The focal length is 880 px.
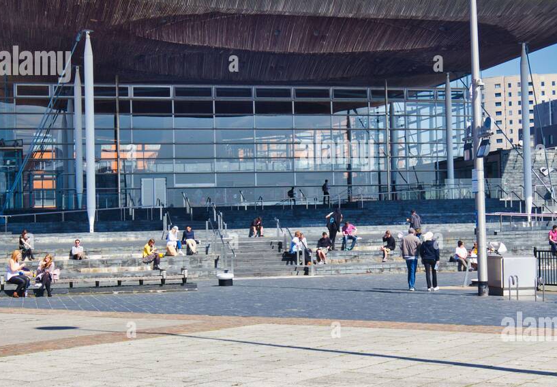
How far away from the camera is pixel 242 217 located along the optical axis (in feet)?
139

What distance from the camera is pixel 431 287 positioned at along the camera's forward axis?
22.5 m

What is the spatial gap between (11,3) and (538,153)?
30.5 m

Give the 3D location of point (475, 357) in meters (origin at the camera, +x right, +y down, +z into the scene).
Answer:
(2.43, 2.02, 10.71)

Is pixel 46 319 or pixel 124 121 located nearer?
pixel 46 319

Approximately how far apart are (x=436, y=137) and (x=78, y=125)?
22.1 m

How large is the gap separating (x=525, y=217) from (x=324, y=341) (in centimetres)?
3411

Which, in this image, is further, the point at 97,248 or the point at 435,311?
the point at 97,248

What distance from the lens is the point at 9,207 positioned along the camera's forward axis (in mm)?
47654

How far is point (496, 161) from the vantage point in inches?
2048

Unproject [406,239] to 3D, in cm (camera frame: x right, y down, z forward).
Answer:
(329, 119, 2241)

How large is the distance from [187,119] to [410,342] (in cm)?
4158

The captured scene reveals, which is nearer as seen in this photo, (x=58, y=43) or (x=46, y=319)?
(x=46, y=319)

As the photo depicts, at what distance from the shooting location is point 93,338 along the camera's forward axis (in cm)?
1352

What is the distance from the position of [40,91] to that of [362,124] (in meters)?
19.3

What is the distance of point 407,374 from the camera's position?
31.4 ft

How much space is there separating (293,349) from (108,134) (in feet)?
136

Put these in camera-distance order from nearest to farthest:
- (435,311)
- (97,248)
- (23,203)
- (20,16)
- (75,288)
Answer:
1. (435,311)
2. (75,288)
3. (97,248)
4. (20,16)
5. (23,203)

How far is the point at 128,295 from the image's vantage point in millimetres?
23244

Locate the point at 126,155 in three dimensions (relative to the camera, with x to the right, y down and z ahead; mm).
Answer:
(-8791, -2178, 51555)

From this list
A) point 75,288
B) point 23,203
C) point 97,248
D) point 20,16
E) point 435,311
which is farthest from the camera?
point 23,203

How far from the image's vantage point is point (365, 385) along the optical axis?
29.2 feet

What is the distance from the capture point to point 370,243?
35.9 m
